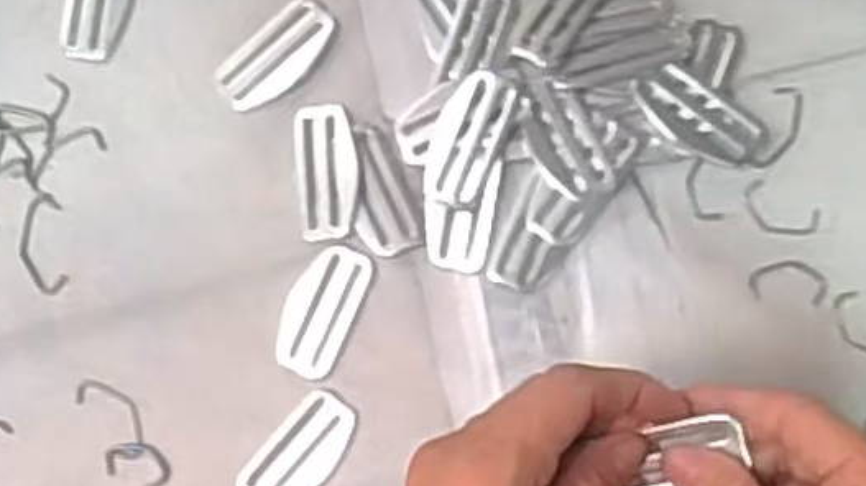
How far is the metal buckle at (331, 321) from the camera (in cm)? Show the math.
Opposite edges: (347, 247), (293, 373)
Actual size ≈ 6.1 cm
Apparent size = √((347 - 293)² + (373 - 247)²) = 137 px
Focal length ≈ 1160 px
Distance = focal length · actual size / apparent size = 1160 · 6.1 / 137 = 51.6 cm
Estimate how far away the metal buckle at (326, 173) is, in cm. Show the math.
Opposite edges: (322, 104), (335, 241)
Actual size ≈ 6.1 cm
Apparent size = √((335 - 322)² + (241 - 104)²) = 138 px
Distance = focal length · actual size / apparent size = 1160 · 6.1 / 138 = 51.3 cm
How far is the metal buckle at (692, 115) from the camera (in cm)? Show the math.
Opposite edges: (641, 79), (752, 164)
Actual size ≈ 6.0 cm
Apparent size = √((752 - 641)² + (164 - 79)²) = 140 px
Distance = focal length · actual size / apparent size = 1160 · 6.0 / 140 = 49.7 cm
